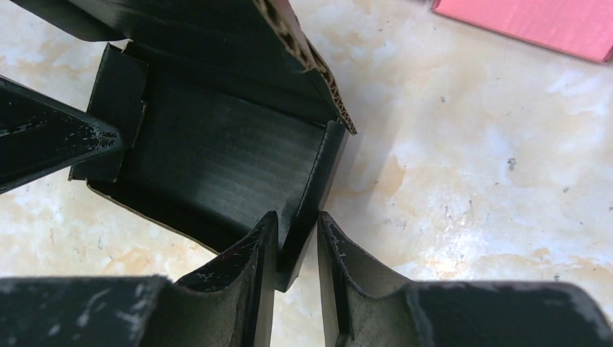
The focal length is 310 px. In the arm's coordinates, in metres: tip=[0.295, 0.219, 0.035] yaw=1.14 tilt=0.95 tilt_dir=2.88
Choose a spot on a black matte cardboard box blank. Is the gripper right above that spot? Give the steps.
Black matte cardboard box blank: at (215, 93)
Where the gripper would land: (298, 218)
Error right in the picture: about -0.051 m
Error up in the picture: about 0.068 m
Picture right, in the arm's axes = (cos(yaw), sin(yaw)) = (cos(1.14), sin(1.14)) = (0.418, 0.909)
Picture up, in the arm's axes = (-sin(yaw), cos(yaw)) = (-0.909, 0.418)
Move = error right * picture right + error up * picture up = -0.051 * (0.418, 0.909) + 0.068 * (-0.909, 0.418) = (-0.083, -0.018) m
New position = tip + move = (0.295, 0.219) + (-0.083, -0.018) = (0.212, 0.201) m
Length of the move = sqrt((-0.083)^2 + (-0.018)^2) = 0.085 m
Lined up (within 0.02 m)? 0.085 >= 0.02, so no
